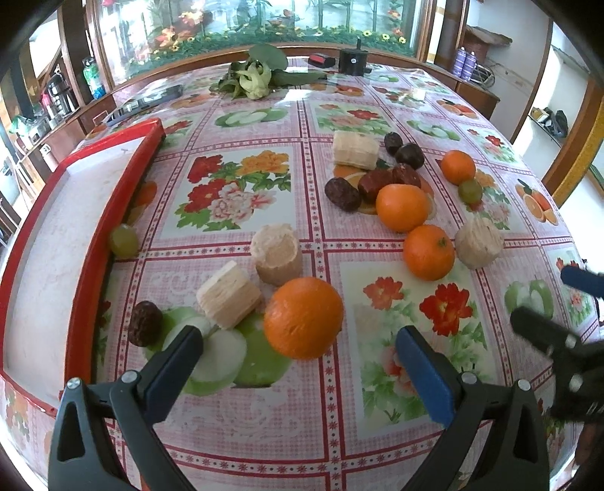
If I'm looking through this camera, how far away is the red-rimmed white tray at (x=113, y=212)?
a: 82 mm
b: 128 mm
Answer:
b
how much further is the point at (x=187, y=144) than the point at (x=243, y=433) from the cam
a: 121 mm
b: 174 mm
Answer:
a
how much deeper in the frame is the point at (x=185, y=146) than the point at (x=178, y=215)
a: 109 mm
b: 51 mm
Answer:
b
What's the straight distance from the point at (x=178, y=215) over to the red-rimmed white tray at (x=113, y=212)?
a: 53 mm
b: 219 mm
c: 108 mm
d: 26 mm
Answer:
a
Please tell me the depth of the point at (x=387, y=167) as seen from the camera.
a: 270 mm
b: 128 mm
c: 392 mm
d: 186 mm
Answer:
d
Tell me the distance between the camera and the point at (x=143, y=107).
a: 117 mm
b: 459 mm
c: 291 mm
d: 184 mm
Answer:
c
Report the point-to-point distance between the point at (x=187, y=144) and the point at (x=143, y=107).
a: 250 mm
b: 537 mm
Answer:
a
How far is the point at (x=362, y=250) to the point at (x=387, y=167)?
a: 62 mm
b: 39 mm
c: 99 mm
Answer:
c
